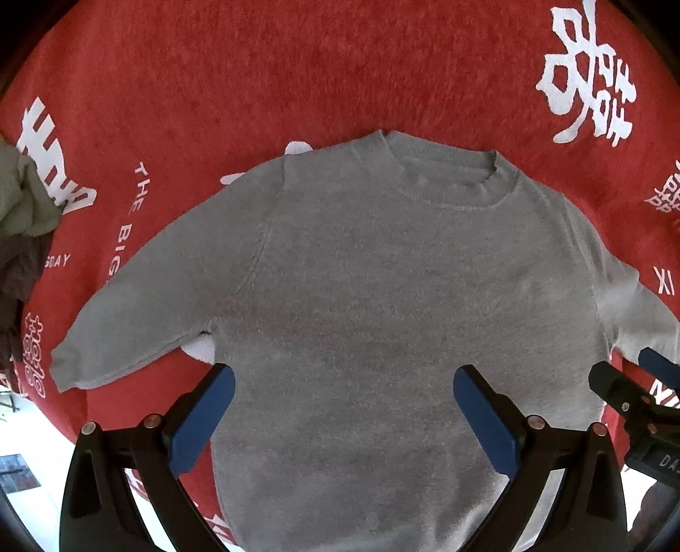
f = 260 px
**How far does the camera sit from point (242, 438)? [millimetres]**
Approximately 186 millimetres

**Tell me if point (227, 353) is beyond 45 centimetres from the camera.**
No

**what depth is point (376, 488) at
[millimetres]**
Approximately 158 millimetres

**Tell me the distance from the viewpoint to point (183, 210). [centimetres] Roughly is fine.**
Approximately 29 centimetres

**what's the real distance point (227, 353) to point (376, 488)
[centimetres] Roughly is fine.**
Approximately 17 centimetres

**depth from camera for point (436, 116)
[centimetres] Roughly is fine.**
Approximately 22 centimetres

